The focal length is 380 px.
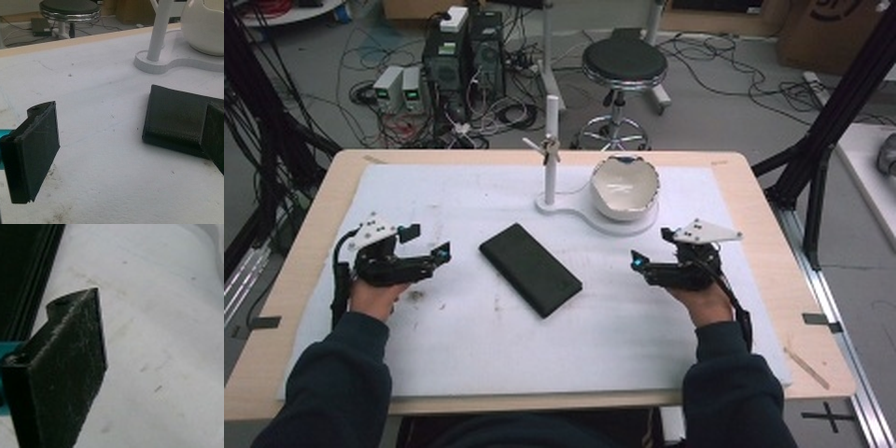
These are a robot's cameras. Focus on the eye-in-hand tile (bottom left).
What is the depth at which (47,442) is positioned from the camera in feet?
0.269

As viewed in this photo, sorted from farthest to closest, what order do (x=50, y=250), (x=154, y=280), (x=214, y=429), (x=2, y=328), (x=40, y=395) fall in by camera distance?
1. (x=50, y=250)
2. (x=154, y=280)
3. (x=2, y=328)
4. (x=214, y=429)
5. (x=40, y=395)

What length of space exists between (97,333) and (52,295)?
138 mm

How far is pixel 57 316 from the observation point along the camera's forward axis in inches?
3.84

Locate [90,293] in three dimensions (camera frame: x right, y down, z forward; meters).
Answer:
(-0.006, -0.012, 0.111)

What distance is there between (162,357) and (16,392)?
0.438 feet

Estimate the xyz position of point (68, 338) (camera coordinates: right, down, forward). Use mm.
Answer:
(-10, 1, 93)

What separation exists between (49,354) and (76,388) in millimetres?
16

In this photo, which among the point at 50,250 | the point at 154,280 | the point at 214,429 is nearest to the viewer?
the point at 214,429

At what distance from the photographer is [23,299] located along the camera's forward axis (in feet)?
0.745

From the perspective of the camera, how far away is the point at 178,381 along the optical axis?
0.631ft

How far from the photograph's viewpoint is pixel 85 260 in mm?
269

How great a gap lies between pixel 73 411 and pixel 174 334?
128mm

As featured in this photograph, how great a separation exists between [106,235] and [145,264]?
1.85 inches

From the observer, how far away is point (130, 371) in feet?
0.661

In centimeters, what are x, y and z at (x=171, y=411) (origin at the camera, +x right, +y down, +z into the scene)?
(2.9, 3.7, 18.2)

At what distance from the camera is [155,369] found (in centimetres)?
20.0

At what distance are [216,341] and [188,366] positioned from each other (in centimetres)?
2.3

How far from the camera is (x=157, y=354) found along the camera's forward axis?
0.206 meters

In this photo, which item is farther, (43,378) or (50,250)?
(50,250)

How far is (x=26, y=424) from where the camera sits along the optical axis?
0.080 m

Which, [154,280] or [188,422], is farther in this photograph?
[154,280]
